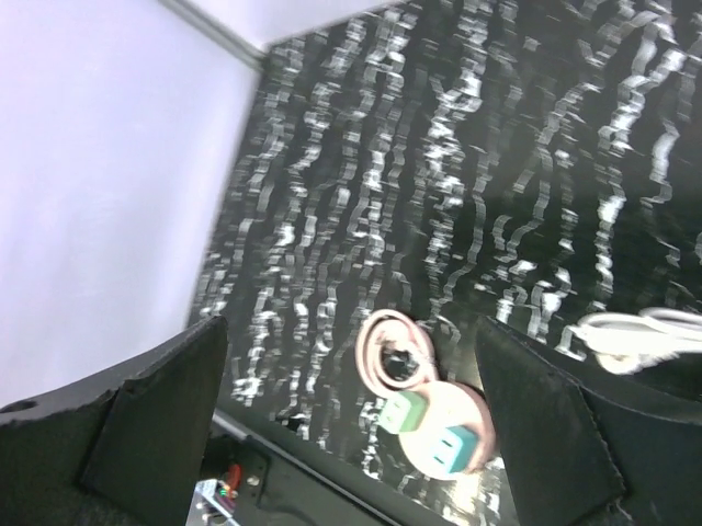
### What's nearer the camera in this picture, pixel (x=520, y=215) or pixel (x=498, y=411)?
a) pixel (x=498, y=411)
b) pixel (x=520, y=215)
a)

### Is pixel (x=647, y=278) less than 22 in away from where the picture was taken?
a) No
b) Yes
b)

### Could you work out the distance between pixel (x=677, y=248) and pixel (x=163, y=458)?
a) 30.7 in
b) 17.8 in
b)

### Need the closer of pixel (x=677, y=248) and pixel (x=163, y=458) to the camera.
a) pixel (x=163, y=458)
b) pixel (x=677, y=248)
a)

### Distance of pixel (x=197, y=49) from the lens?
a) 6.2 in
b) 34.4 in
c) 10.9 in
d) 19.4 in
b)

